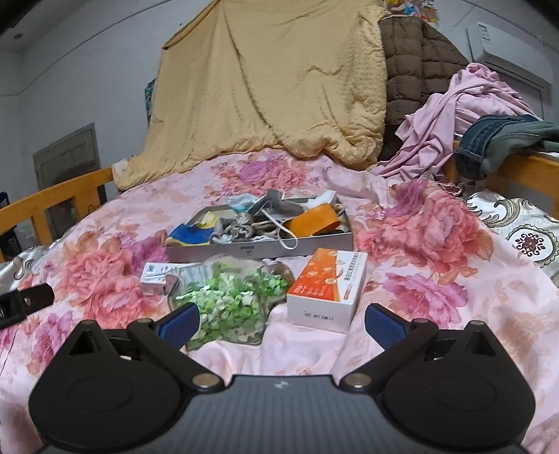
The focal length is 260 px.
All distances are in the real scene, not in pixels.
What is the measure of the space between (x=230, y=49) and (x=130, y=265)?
1189 mm

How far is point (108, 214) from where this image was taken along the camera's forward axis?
1.702 feet

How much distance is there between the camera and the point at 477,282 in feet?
0.81

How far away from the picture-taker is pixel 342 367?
0.643 ft

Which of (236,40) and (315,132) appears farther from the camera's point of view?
(236,40)

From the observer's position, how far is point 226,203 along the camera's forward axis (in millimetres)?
751

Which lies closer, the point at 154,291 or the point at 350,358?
the point at 350,358

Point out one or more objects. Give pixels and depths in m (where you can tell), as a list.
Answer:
- face mask (244, 203)
- brown padded coat (415, 63): 0.654 m
- blue-and-yellow cloth (195, 234): 0.581 m
- orange band (316, 219)
- small white box (155, 274): 0.367 m
- orange-and-white box (326, 290): 0.290 m

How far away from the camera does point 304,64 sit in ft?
3.29

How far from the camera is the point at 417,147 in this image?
0.58 m

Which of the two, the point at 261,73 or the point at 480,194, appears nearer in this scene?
the point at 480,194

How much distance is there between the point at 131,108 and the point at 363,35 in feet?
4.57

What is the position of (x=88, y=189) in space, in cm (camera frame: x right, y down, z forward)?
(-66.5, -18.2, 69.2)

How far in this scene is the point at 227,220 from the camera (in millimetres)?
454

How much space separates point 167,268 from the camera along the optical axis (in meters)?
0.38

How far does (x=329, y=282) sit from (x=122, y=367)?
270 mm

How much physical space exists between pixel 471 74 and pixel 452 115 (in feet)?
0.74

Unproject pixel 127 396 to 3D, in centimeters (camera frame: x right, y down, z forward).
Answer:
(-3.5, 3.4, 4.2)
